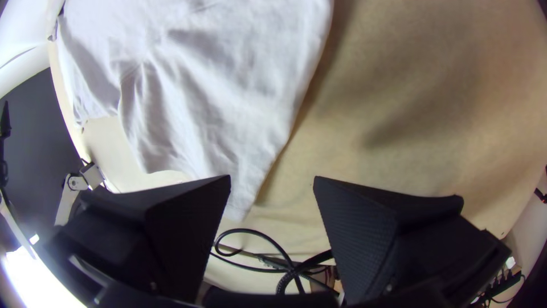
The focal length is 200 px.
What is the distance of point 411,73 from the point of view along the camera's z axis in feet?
0.286

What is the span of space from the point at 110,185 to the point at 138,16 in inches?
19.96

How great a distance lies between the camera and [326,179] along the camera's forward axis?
93 millimetres

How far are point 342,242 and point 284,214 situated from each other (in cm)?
11.2

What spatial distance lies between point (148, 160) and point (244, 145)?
11.2cm

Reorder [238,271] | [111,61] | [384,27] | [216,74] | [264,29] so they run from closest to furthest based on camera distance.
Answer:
[384,27], [264,29], [216,74], [111,61], [238,271]

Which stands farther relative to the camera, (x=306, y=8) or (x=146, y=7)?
(x=146, y=7)

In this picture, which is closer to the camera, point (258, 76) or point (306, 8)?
point (306, 8)

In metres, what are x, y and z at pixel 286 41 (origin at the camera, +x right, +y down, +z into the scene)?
(0.008, -0.050, 0.102)

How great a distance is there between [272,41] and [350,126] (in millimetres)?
69

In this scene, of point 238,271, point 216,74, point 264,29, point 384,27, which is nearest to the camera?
point 384,27

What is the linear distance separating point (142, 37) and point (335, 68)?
0.531 feet

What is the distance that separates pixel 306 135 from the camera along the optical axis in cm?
12.8

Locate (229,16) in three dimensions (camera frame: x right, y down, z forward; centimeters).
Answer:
(-2.7, -7.0, 10.4)

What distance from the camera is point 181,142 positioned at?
6.83 inches

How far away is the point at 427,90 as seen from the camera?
0.286 feet

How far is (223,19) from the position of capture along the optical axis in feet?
0.349

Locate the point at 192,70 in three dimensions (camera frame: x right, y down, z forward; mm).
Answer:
(-59, -44, 132)

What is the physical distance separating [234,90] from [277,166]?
0.213 ft

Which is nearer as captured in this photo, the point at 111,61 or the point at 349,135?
the point at 349,135

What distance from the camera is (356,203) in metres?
0.060

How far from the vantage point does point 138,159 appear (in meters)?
0.170

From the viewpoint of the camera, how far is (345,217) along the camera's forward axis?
0.225ft
